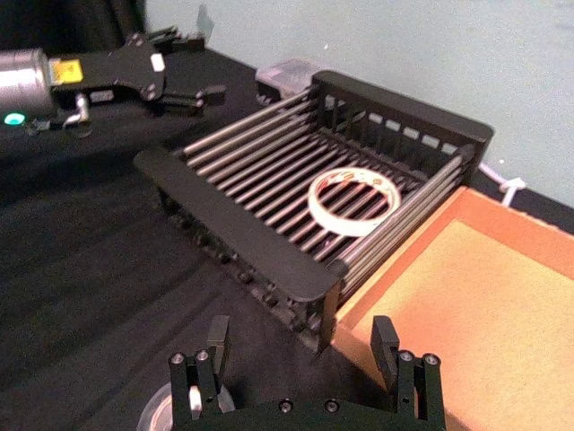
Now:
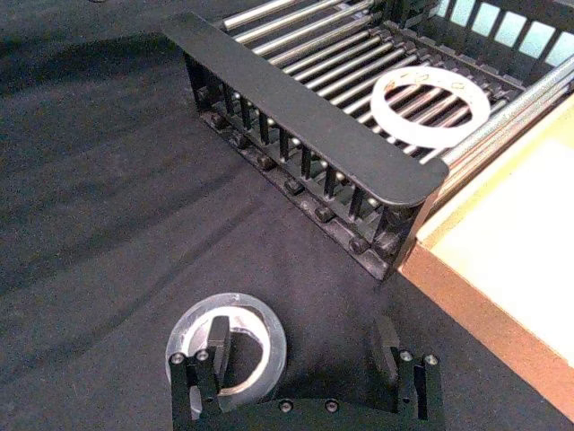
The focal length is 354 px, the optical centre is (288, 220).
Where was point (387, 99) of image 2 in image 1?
[320, 196]
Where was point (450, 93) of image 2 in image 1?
[372, 188]
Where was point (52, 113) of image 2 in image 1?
[39, 222]
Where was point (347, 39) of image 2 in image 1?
[291, 144]
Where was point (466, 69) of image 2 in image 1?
[386, 165]
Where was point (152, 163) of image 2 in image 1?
[127, 263]
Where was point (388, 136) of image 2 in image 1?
[321, 229]
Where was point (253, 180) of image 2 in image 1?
[212, 273]
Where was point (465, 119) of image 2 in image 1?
[383, 210]
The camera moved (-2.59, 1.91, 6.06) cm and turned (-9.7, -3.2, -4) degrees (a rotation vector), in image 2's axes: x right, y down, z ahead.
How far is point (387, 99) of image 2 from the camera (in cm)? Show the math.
Same point in image 1: (320, 196)
Lens distortion: small
Without the rotation = (320, 196) rotated by (9.7, 3.2, 4) degrees = (345, 137)
Disparity in x = 345 − 387 = -42 px
Pixels from centre = 345 − 288 = 57 px
Depth = (focal length × move right − pixels from centre × move ahead) / disparity = (354 × (-2.59) − 57 × 6.06) / (-42) = (-916.86 − 345.42) / (-42) = -1262.28 / (-42) = 30.1 cm
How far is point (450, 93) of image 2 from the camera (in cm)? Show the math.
Same point in image 1: (372, 188)
Lens distortion: small
Without the rotation = (372, 188) rotated by (9.7, 3.2, 4) degrees = (400, 132)
Disparity in x = 400 − 450 = -50 px
Pixels from centre = 400 − 288 = 112 px
Depth = (focal length × move right − pixels from centre × move ahead) / disparity = (354 × (-2.59) − 112 × 6.06) / (-50) = (-916.86 − 678.72) / (-50) = -1595.58 / (-50) = 31.9 cm
